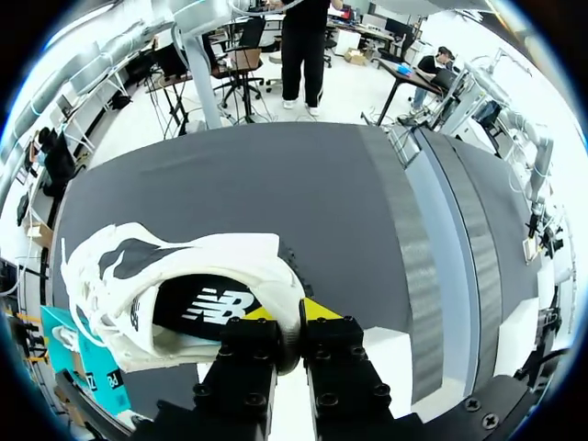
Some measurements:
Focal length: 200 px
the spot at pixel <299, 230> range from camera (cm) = 47.9
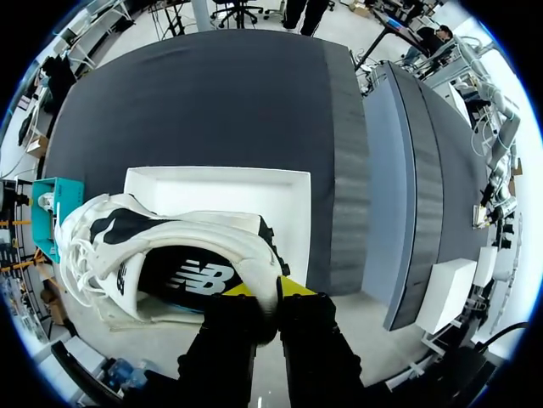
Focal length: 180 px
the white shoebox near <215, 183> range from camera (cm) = 43.7
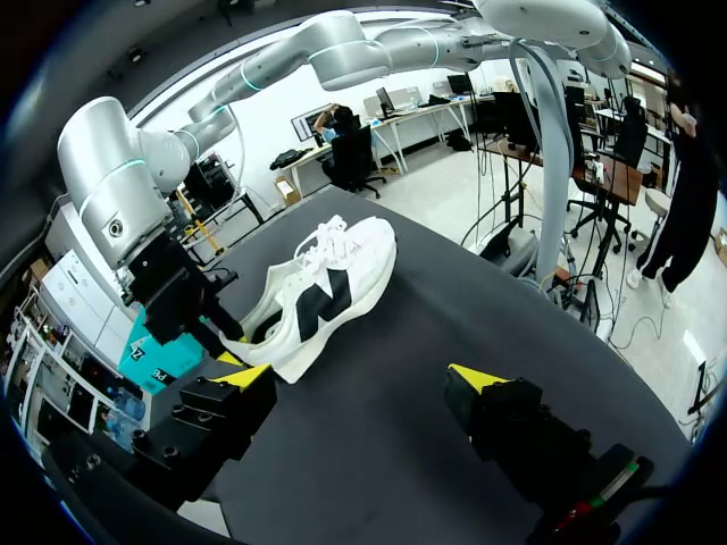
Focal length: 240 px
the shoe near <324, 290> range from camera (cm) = 30.0
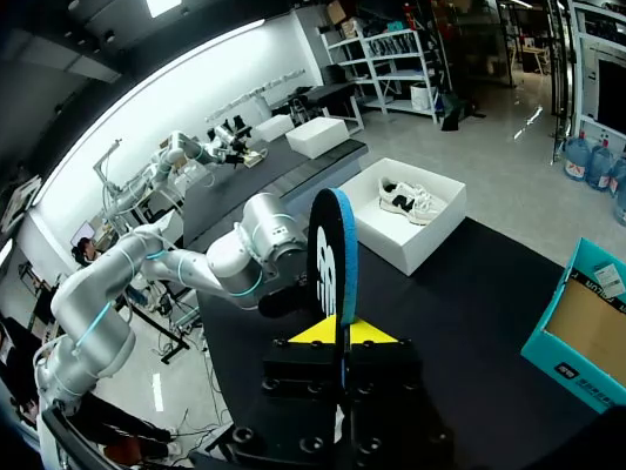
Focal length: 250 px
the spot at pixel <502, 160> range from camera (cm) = 191.4
